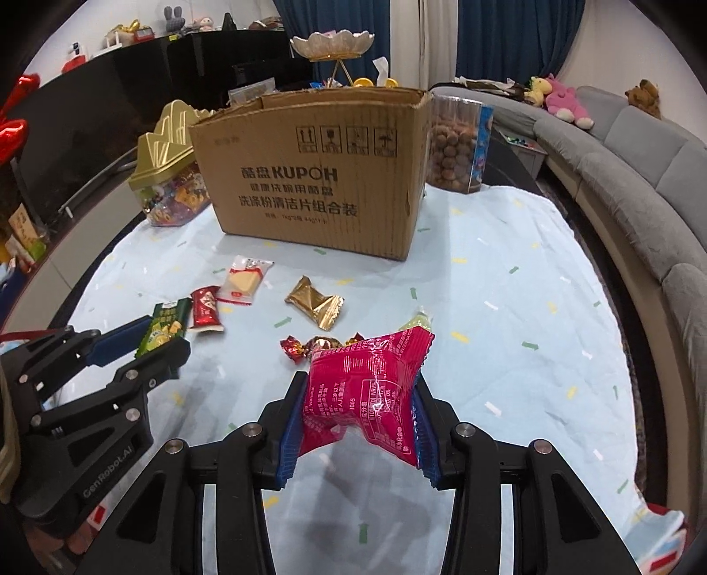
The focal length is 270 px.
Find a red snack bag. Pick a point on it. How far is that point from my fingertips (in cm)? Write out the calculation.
Where the fingertips would meet: pixel (359, 379), depth: about 12.9 cm
Red snack bag: pixel (367, 389), depth: about 8.7 cm
Ahead = object depth - fingertip depth = 8.7 - 12.9 = -4.2 cm
Right of the fingertips: about 0.2 cm
Down from the fingertips: about -0.9 cm
Distance = sqrt(ahead^2 + right^2 + down^2) = sqrt((-4.2)^2 + 0.2^2 + (-0.9)^2) = 4.3 cm
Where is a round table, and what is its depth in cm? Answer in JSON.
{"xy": [530, 274], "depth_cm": 24.9}
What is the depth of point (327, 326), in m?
0.218
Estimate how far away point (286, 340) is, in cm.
19.5
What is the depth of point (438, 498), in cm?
13.2
